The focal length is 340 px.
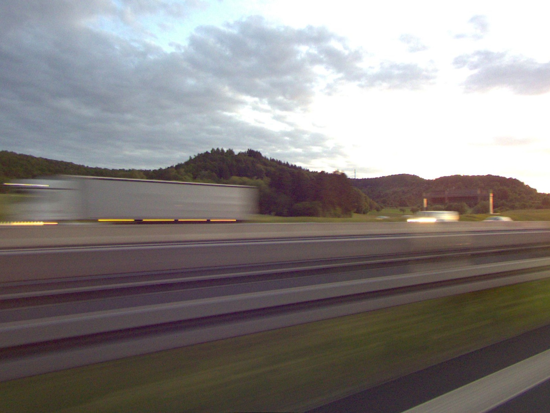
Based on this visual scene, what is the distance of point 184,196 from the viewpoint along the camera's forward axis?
2673 centimetres

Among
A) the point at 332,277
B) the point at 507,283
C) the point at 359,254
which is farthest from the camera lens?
the point at 332,277

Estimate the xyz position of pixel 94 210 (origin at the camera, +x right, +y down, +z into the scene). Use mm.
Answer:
(-12662, 267, 23359)

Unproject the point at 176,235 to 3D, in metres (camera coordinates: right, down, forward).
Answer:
(-5.27, 1.51, 17.95)

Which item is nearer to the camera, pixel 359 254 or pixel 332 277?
pixel 359 254

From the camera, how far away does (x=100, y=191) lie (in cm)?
2359

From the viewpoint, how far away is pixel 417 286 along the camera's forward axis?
4340 millimetres

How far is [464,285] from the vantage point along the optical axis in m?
4.51

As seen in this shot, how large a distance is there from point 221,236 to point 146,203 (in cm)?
916

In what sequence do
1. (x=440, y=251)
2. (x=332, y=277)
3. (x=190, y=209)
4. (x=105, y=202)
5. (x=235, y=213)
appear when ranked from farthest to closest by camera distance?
(x=235, y=213), (x=190, y=209), (x=105, y=202), (x=332, y=277), (x=440, y=251)

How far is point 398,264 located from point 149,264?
6.70 metres

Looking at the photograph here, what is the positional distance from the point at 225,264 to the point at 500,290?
4.88m

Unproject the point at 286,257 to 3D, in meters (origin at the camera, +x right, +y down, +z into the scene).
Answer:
(0.11, 0.47, 3.28)

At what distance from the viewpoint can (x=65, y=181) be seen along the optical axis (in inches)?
889

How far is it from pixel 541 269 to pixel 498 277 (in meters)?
1.46

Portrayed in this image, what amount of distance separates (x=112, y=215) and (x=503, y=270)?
79.0 feet

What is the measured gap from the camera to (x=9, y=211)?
2000 inches

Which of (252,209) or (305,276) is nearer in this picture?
(305,276)

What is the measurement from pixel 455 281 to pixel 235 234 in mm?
15906

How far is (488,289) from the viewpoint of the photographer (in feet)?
18.1

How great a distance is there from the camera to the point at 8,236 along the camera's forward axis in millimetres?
14174

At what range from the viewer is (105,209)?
23674mm

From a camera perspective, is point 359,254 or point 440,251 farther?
point 440,251
